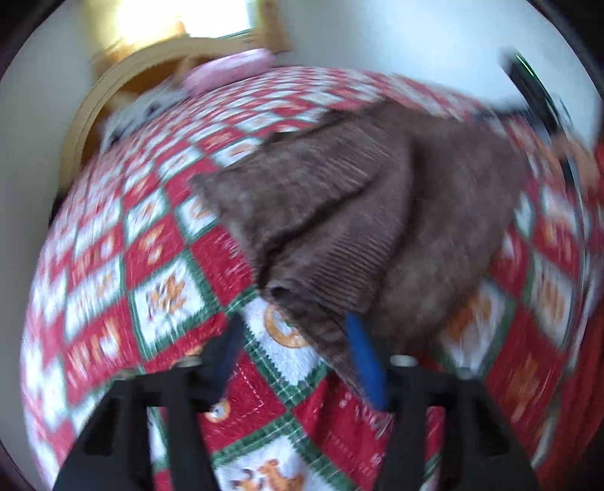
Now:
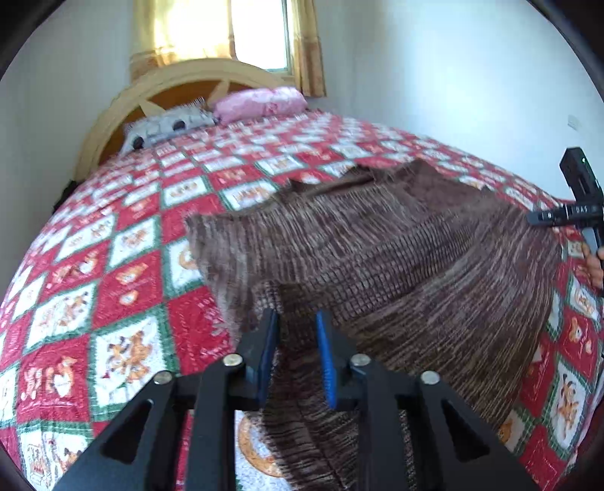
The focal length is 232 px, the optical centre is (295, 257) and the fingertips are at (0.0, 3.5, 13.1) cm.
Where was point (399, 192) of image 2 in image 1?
[368, 127]
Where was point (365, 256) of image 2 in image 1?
[343, 179]
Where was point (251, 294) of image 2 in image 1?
[256, 219]
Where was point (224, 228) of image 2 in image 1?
[224, 178]
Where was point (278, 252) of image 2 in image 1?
[269, 187]
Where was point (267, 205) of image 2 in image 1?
[255, 156]
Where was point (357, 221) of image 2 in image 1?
[332, 154]
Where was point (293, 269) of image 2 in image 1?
[283, 196]
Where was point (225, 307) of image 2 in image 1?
[238, 233]
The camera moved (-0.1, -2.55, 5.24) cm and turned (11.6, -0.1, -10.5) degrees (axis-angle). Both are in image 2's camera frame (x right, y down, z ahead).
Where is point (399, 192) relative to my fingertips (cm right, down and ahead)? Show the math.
Same point in image 1: (368, 127)
Lens distortion: too large to triangulate
Estimated depth ≈ 27.0 cm
Right of the camera ≈ 13.5 cm
Down from the camera ≈ -8.4 cm
Offset = (right, down, depth) - fingertips = (13.5, -8.4, 27.0) - (0.0, 3.5, 13.1) = (13.5, -11.9, 13.9) cm
Would closing now pinch that exact spot? no
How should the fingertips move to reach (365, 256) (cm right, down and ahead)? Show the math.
Same point in image 1: (343, 179)
Lens distortion: too large to triangulate
Estimated depth ≈ 16.4 cm
Right of the camera ≈ 5.1 cm
Down from the camera ≈ -0.1 cm
Offset = (right, down, depth) - fingertips = (5.1, -0.1, 16.4) - (0.0, 3.5, 13.1) = (5.1, -3.6, 3.3) cm
Would closing now pinch that exact spot? no
